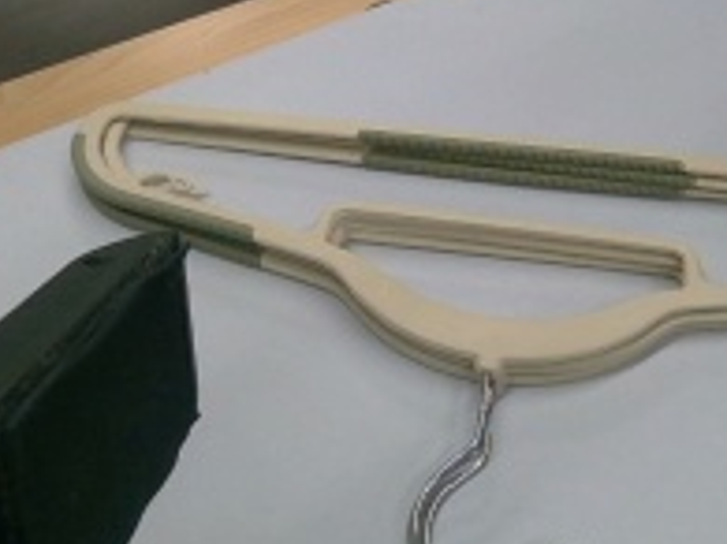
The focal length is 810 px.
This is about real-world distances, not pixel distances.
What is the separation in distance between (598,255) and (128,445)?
279mm

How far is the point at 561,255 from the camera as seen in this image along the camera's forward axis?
1.106 feet

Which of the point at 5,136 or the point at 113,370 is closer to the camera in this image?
the point at 113,370

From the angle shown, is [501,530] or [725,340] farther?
[725,340]

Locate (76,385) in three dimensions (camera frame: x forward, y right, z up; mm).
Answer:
(73, -25, -10)

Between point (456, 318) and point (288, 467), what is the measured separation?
83 mm

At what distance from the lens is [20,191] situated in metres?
0.383

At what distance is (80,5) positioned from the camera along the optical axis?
1.789 metres

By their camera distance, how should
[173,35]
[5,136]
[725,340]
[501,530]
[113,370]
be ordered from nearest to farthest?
[113,370] < [501,530] < [725,340] < [5,136] < [173,35]

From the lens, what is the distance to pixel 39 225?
0.367 meters

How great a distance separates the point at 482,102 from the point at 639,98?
0.277 feet

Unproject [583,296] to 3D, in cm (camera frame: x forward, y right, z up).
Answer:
(32.1, 8.9, -1.0)

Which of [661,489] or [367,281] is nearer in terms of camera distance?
[661,489]

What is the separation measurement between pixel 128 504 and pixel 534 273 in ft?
0.871

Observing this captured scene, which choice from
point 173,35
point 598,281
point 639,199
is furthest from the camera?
point 173,35

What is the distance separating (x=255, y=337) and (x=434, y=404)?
0.245 feet

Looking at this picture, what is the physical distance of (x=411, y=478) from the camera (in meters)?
0.270

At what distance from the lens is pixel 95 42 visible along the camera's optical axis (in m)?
1.674

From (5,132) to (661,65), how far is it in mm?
363

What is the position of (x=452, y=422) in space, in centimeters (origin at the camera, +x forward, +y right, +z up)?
(28.3, 3.2, -5.2)

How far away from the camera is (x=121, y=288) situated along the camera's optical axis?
3.30 inches

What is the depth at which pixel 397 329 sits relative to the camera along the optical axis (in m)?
0.307

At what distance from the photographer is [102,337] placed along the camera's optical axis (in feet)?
0.254
